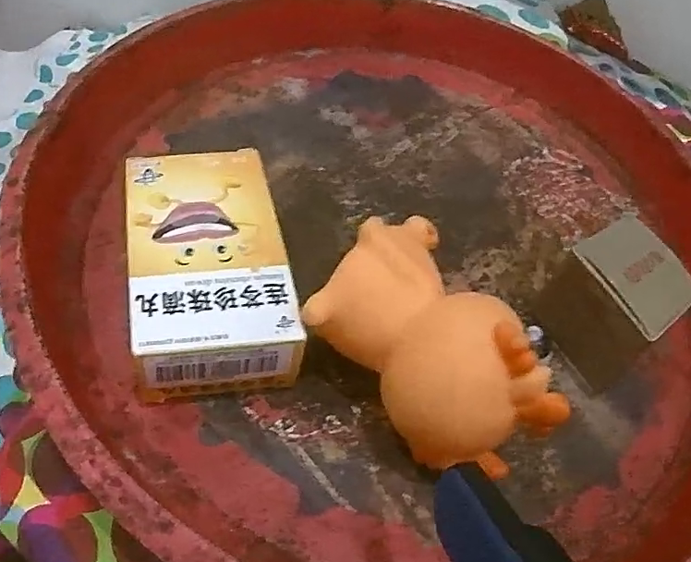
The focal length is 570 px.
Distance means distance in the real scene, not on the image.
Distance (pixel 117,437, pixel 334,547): 8 cm.
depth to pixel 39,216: 18 cm.
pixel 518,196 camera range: 27 cm.
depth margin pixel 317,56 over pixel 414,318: 16 cm.
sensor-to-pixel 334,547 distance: 16 cm.
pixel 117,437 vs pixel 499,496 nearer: Pixel 499,496.
